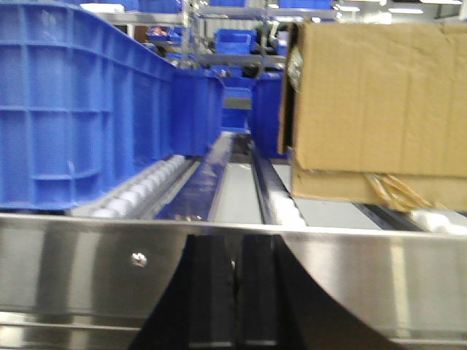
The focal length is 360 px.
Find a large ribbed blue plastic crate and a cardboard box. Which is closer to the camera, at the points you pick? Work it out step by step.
Large ribbed blue plastic crate: pixel (86, 92), depth ≈ 31.0 cm
Cardboard box: pixel (373, 106), depth ≈ 38.0 cm
Comparison: 31.0 < 38.0
Closer: large ribbed blue plastic crate
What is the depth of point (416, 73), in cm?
37.3
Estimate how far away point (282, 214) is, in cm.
36.2
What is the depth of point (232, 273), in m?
0.09
